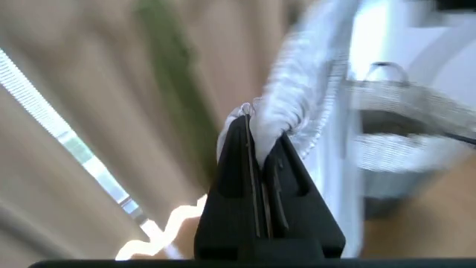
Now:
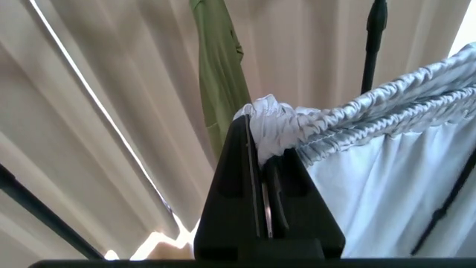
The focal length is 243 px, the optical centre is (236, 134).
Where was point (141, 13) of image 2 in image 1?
[86, 25]
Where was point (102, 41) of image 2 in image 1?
[48, 55]
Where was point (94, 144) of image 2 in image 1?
[52, 161]
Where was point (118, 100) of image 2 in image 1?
[73, 112]
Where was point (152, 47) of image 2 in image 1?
[101, 57]
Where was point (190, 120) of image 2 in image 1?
[148, 124]
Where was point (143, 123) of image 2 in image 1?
[102, 132]
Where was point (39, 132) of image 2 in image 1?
out of view
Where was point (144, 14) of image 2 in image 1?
[89, 26]
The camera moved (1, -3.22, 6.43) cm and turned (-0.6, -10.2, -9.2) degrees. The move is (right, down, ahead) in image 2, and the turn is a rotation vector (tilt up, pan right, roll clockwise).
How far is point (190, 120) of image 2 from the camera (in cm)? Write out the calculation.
Same point in image 1: (148, 124)
Lens distortion: small
Corrected for the turn = (148, 124) rotated by (0.6, 10.2, 9.2) degrees = (197, 112)
Parallax in y = 112 - 120 = -8 px, too small to triangulate
Depth ~ 71.9 cm
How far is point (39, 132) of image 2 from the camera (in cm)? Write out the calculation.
Same point in image 1: out of view, so can't triangulate
Depth ~ 58.4 cm
